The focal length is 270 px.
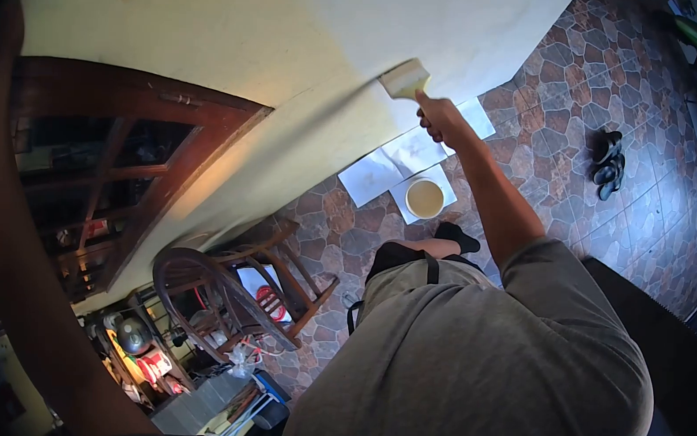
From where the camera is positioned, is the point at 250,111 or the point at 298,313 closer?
the point at 250,111

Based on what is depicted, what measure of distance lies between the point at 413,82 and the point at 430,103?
93mm

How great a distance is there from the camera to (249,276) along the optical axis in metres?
1.248

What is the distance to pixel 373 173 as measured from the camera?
4.596 ft

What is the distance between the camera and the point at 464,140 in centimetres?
39.9

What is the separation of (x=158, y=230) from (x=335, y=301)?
117.0 centimetres

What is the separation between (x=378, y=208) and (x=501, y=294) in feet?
3.812

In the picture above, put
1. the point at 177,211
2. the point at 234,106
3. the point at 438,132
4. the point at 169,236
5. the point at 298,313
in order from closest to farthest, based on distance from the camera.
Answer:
the point at 234,106 < the point at 438,132 < the point at 177,211 < the point at 169,236 < the point at 298,313

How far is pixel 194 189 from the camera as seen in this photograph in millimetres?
595

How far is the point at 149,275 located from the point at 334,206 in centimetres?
106.2

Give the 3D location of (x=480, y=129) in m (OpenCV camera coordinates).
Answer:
(0.666, -0.456, 1.214)

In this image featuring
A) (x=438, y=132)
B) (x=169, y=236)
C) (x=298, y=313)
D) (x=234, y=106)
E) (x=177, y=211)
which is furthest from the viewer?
(x=298, y=313)

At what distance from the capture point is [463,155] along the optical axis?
412mm

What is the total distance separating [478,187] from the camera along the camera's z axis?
0.394 metres

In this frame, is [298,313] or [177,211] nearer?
[177,211]

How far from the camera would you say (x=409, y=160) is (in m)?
1.355

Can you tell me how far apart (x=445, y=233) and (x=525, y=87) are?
93.1 centimetres

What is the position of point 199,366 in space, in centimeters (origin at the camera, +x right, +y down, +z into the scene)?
(-93.5, 91.3, 130.5)

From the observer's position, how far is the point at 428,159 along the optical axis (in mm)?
1326

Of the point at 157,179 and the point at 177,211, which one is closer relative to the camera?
the point at 157,179

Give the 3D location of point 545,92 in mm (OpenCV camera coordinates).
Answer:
(1050, -684, 1059)

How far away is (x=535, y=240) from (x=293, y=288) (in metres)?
1.066

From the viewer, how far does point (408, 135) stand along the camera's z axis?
4.385 ft
